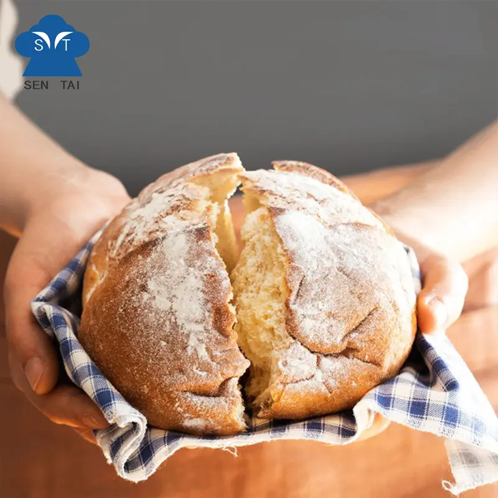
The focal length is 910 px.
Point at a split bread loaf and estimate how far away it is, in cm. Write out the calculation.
Pixel: (258, 318)
Opposite edges: (83, 308), (412, 288)
Apparent span = sqrt((412 - 83)**2 + (308 - 288)**2) = 330 px
Actual span ~ 19.0 cm
Depth = focal length * actual span / apparent span = 910 * 19.0 / 330 = 52.4 cm
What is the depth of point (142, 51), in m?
0.776
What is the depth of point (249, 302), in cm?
52.9
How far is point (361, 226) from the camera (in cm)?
54.8
